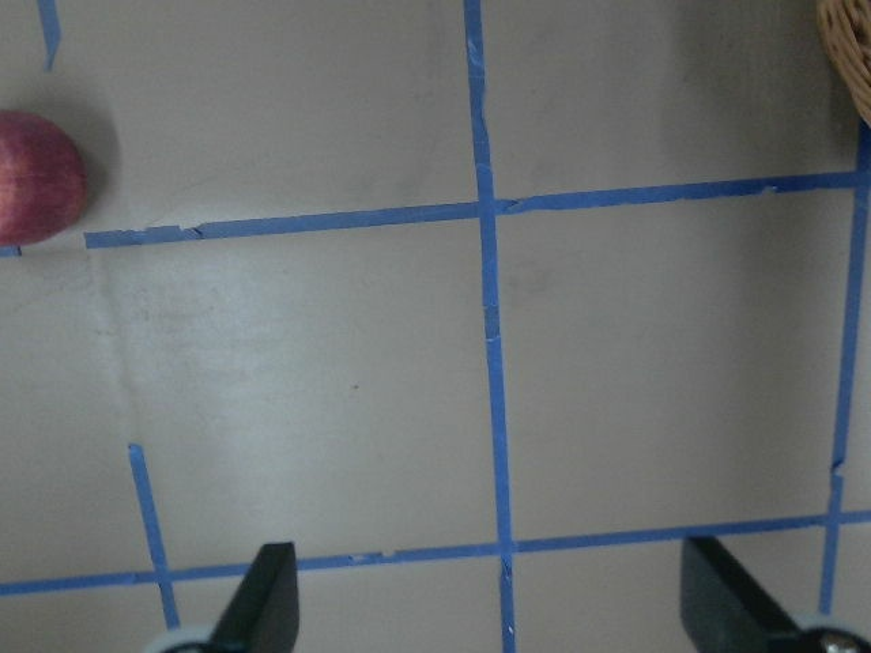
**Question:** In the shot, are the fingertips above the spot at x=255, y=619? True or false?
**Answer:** True

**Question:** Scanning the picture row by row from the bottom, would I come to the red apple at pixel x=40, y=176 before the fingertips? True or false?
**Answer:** False

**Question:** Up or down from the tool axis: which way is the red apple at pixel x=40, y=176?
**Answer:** Up

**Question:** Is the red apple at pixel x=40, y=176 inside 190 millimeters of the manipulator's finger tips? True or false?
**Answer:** False

